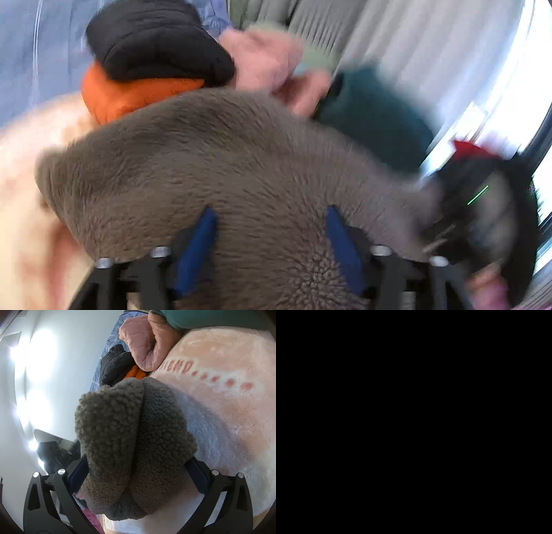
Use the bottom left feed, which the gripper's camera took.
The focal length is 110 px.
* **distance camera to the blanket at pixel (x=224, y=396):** 91 millimeters
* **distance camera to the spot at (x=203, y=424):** 117 millimeters
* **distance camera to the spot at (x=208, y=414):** 113 millimeters
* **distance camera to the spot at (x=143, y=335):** 233 millimeters
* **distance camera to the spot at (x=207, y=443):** 105 millimeters
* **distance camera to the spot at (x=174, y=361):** 195 millimeters
